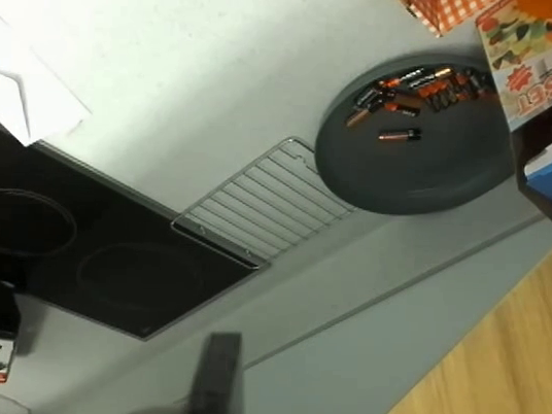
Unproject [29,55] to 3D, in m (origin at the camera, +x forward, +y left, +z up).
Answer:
(0.857, 0.272, 0.167)

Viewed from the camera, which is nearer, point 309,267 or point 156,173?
point 156,173

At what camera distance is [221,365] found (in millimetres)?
138

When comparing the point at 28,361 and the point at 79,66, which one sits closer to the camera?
the point at 79,66

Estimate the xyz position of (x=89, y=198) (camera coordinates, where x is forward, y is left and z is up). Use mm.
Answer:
(1046, 256, 11)

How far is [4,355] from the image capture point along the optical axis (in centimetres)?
122.7

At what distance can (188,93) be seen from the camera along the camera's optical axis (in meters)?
0.909

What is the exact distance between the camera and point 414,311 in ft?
3.321

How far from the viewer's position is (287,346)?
1.167m

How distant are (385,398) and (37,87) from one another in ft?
1.931

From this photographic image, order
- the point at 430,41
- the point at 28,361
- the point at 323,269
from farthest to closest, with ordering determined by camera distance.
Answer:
the point at 28,361, the point at 323,269, the point at 430,41

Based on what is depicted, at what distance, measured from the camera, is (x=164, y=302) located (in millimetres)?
1278

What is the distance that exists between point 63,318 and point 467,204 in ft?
2.381

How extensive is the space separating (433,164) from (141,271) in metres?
0.496

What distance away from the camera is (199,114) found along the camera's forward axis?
93.7 cm

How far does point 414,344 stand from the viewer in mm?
994

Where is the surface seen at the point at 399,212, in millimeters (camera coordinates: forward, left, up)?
(1022, -167, -8)

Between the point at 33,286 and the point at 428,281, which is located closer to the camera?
the point at 428,281

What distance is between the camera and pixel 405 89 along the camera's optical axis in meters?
0.887

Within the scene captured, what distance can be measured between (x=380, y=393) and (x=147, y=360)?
58.3cm

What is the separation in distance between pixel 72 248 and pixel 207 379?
1047 mm

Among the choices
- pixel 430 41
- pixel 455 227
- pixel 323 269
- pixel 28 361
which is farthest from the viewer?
pixel 28 361

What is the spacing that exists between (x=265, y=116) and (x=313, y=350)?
0.381 meters
